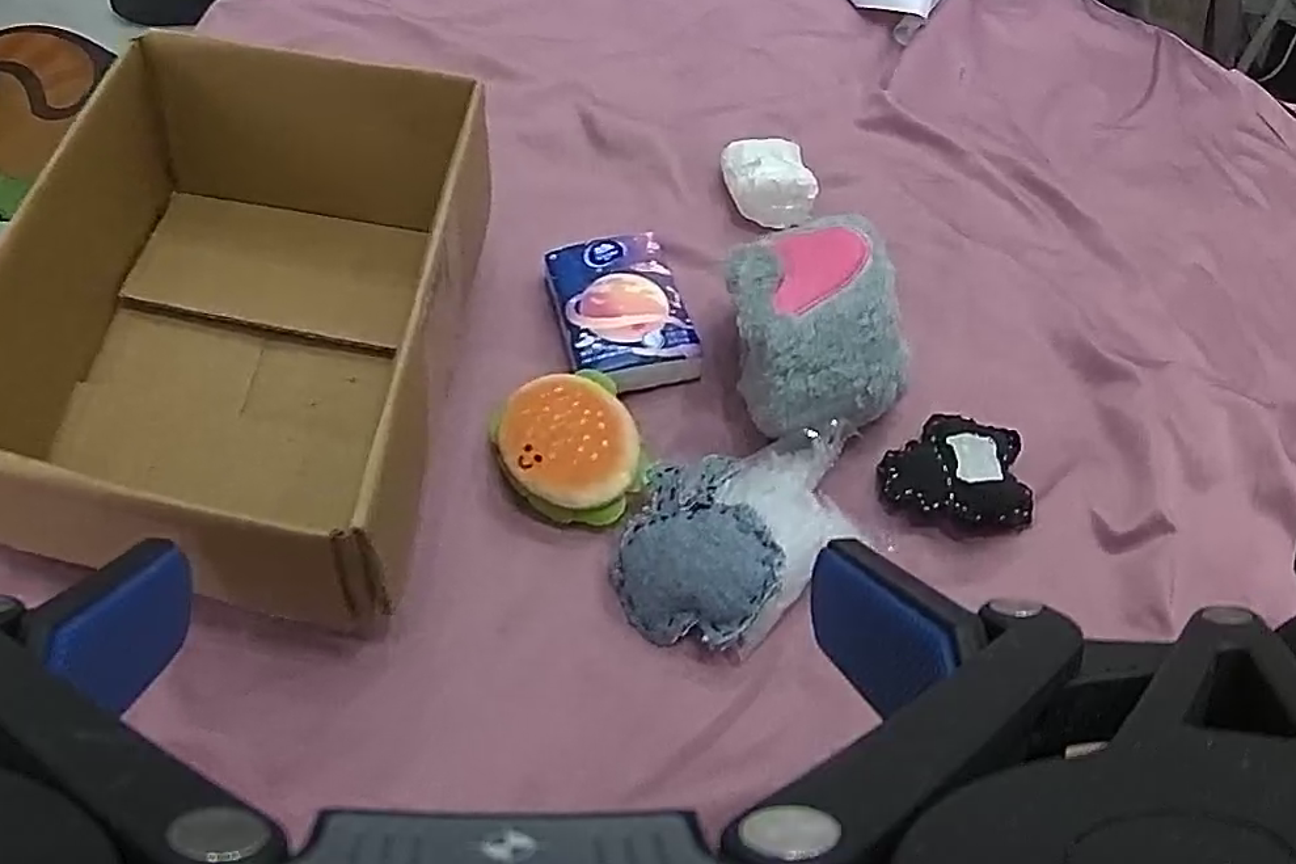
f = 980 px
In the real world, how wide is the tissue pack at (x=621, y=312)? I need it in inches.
2.0 inches
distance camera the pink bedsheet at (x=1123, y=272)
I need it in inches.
17.5 inches
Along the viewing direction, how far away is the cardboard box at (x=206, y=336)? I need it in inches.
15.6 inches
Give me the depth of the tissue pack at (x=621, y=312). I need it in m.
0.395 metres
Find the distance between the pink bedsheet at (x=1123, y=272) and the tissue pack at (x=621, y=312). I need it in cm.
28.8 centimetres
